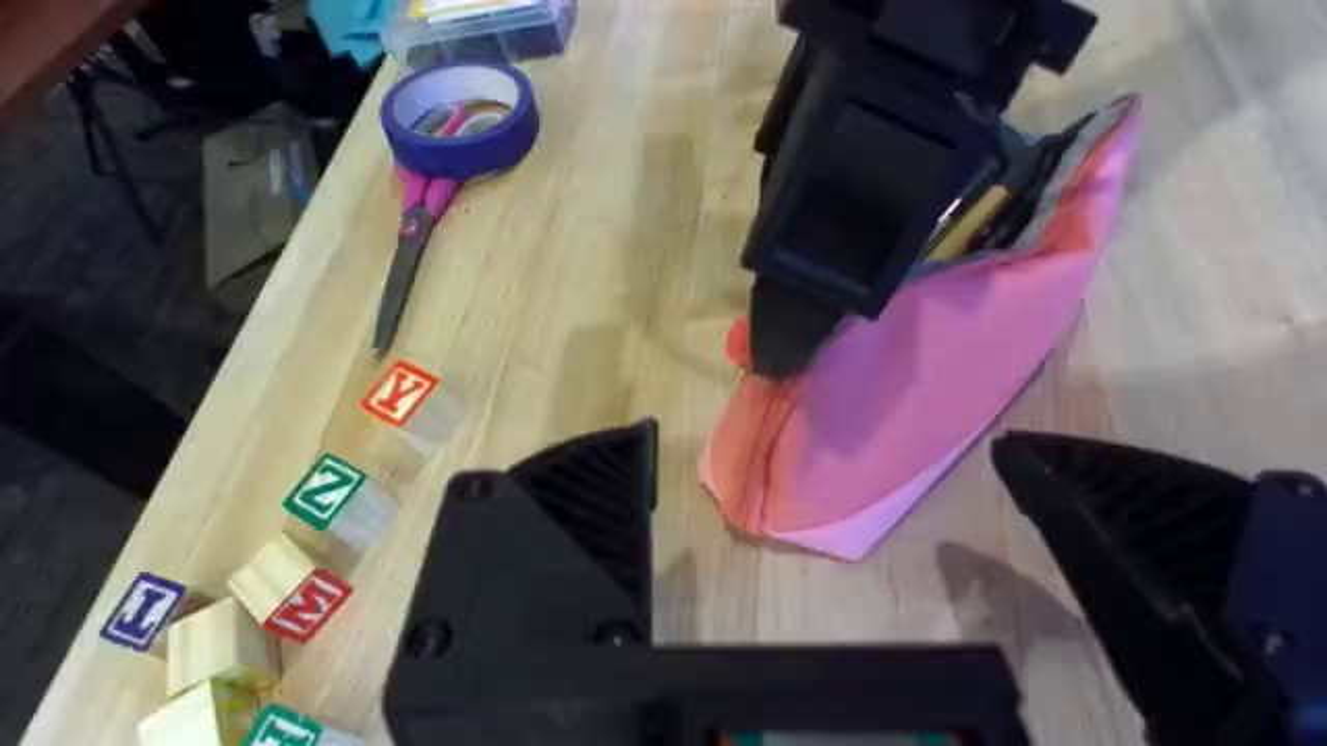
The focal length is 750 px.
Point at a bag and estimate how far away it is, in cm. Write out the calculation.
Pixel: (934, 394)
Endpoints: (742, 529), (1135, 127)
Span in pixels = sqrt((1135 - 742)**2 + (529 - 127)**2) = 562 px
Real span ~ 20.7 cm
Depth = focal length * real span / span in pixels = 750 * 20.7 / 562 = 27.6 cm
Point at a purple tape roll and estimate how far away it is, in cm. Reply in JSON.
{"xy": [461, 117], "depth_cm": 51.1}
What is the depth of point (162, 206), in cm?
215.0
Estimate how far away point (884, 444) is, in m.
0.274
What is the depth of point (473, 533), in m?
0.149
